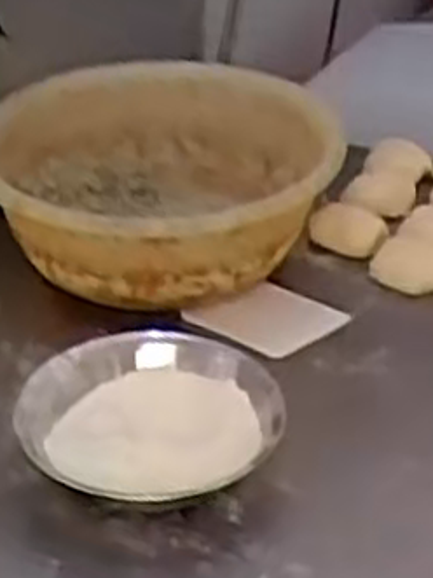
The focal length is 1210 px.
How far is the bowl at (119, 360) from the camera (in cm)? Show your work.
Endpoints: (12, 417), (286, 417)
True size ≈ 20.3 cm
Size in the image = 286 − 12 = 274 px
Distance from the camera = focal length × true size / size in the image = 1210 × 20.3 / 274 = 89.6 cm
